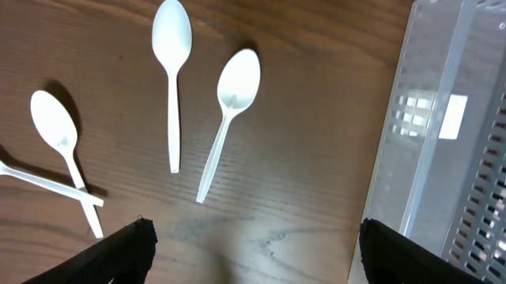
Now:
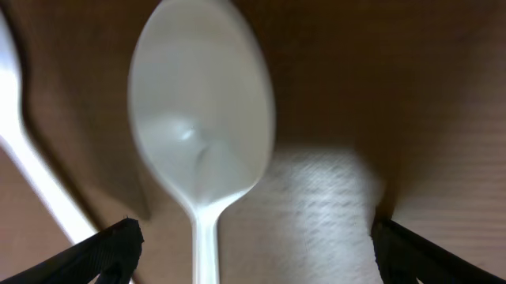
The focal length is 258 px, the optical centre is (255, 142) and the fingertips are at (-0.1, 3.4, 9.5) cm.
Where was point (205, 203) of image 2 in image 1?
[231, 108]
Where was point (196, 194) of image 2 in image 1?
[228, 103]
